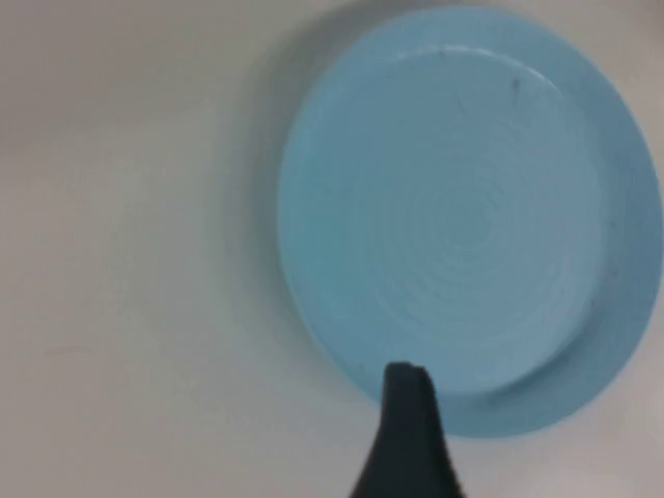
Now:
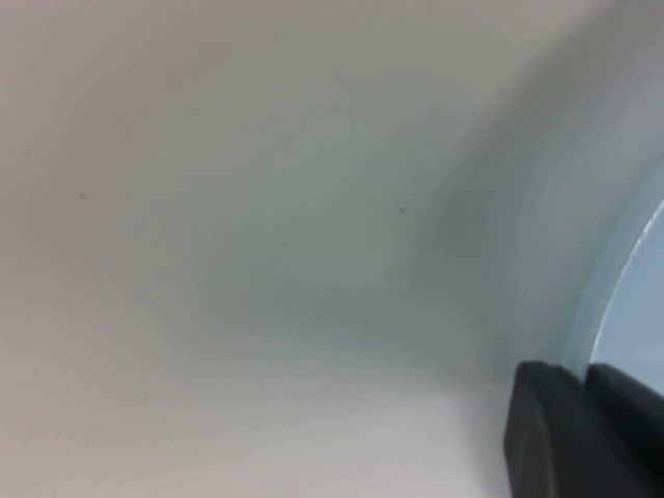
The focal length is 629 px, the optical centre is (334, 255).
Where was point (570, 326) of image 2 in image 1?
[305, 244]
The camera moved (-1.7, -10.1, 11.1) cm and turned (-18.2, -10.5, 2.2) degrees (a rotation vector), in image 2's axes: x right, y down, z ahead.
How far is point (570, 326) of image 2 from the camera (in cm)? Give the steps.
Same point in image 1: (305, 244)
Lens distortion: small
With the camera's turn undone = (305, 244) rotated by (18.2, 10.5, -2.2) degrees = (419, 33)
Disparity in y = 33 − 326 = -293 px
Pixels from centre = 33 − 255 = -222 px
Depth = (focal length × move down − pixels from centre × move ahead) ÷ disparity = (629 × (-10.1) − (-222) × 11.1) ÷ (-293) = (-6352.9 − (-2464.2)) ÷ (-293) = -3888.7 ÷ (-293) = 13.3 cm
